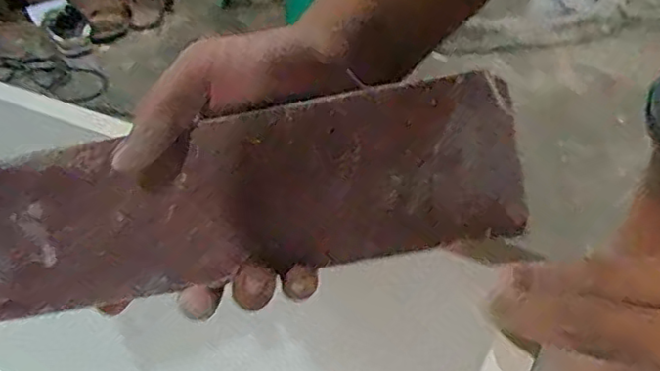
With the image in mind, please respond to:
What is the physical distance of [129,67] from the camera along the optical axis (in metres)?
1.636

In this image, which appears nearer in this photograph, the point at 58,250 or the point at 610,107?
the point at 58,250

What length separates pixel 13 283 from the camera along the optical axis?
28.5 cm

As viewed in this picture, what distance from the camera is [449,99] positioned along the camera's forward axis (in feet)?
0.907

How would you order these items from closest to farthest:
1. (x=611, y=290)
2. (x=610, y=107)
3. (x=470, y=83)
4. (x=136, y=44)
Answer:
(x=611, y=290), (x=470, y=83), (x=610, y=107), (x=136, y=44)

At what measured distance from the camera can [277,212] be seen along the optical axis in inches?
11.16

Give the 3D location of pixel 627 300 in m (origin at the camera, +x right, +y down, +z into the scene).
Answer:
(0.101, 0.039, 0.221)

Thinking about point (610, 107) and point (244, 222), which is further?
point (610, 107)

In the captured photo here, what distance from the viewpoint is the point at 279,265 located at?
0.286 m

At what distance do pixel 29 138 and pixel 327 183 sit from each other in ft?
3.000

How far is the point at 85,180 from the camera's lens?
0.905 ft

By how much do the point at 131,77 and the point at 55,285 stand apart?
1.393 m

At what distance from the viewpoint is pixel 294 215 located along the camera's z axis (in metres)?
0.284

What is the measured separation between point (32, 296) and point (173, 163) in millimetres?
94

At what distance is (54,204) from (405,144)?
0.161 metres

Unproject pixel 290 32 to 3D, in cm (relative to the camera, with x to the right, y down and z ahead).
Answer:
(-1.8, -7.1, 29.4)

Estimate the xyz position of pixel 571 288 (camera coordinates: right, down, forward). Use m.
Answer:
(0.089, 0.038, 0.237)

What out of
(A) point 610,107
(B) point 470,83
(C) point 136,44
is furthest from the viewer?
(C) point 136,44

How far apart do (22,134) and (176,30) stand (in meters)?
0.753

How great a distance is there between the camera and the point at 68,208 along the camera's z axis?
0.278 metres

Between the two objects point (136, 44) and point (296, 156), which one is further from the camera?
point (136, 44)

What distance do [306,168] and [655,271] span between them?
0.141 metres

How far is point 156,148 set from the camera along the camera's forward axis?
26.0 centimetres
